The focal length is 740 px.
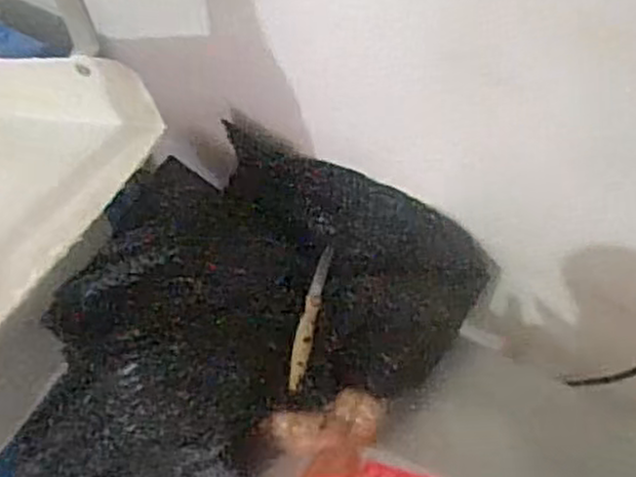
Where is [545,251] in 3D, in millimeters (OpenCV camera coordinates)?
(198, 11, 640)

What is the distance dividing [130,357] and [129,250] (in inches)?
4.39

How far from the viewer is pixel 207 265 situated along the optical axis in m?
0.746

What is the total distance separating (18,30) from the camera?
2.337 ft

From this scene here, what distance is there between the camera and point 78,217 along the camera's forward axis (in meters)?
0.502

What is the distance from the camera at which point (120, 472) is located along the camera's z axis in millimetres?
707

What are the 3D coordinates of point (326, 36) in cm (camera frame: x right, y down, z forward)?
(0.7, -16.1, 58.8)

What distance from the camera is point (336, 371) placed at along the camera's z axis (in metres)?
0.710

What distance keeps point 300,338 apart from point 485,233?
203 millimetres

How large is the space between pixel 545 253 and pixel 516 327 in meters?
0.159

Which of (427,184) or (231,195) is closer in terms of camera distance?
(427,184)

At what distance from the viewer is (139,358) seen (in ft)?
2.347

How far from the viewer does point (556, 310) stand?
70.7 centimetres

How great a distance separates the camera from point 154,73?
28.56 inches

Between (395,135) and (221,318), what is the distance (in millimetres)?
250

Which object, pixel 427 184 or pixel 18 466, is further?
pixel 18 466

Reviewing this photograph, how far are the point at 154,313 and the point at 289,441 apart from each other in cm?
18.0

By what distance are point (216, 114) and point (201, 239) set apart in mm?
127

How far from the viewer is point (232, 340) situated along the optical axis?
72.0 centimetres

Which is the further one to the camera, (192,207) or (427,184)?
(192,207)

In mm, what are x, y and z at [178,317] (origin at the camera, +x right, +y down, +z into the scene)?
(-137, 77, 731)
